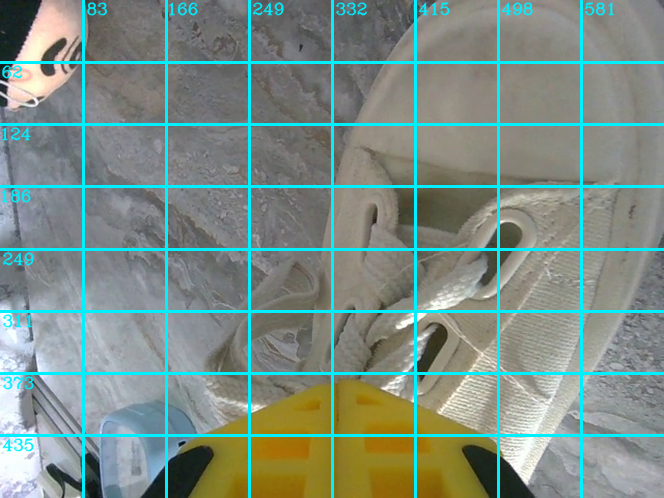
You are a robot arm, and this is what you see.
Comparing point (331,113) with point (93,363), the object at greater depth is point (93,363).
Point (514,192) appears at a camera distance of 9.1 cm.
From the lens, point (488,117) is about 9.3 cm away.
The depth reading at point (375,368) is 10.4 cm.
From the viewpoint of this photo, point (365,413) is 7.5 cm away.
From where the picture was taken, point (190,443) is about 6.6 cm away.
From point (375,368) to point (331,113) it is 12.3 cm.
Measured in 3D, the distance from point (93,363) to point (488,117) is 48.2 cm.
